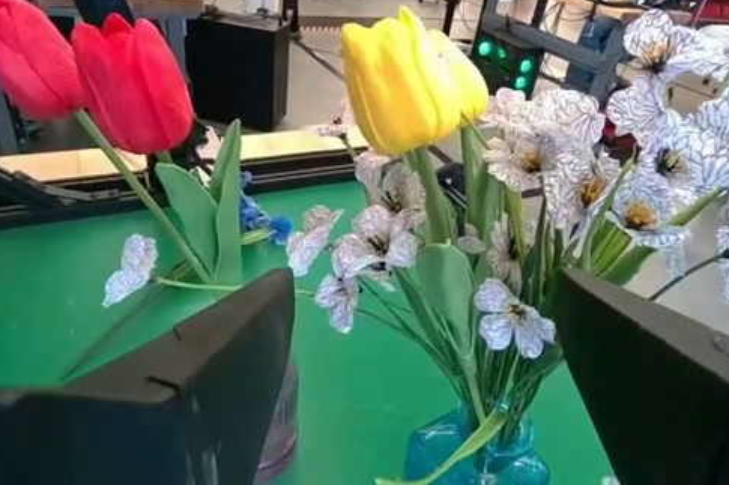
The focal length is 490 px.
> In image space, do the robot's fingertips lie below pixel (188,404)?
no
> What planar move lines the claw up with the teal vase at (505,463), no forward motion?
right 6.3 cm, down 17.7 cm
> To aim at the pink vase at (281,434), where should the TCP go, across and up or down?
left 7.8 cm, down 20.6 cm
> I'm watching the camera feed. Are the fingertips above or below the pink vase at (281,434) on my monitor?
above
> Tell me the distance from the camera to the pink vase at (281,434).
33.7 cm
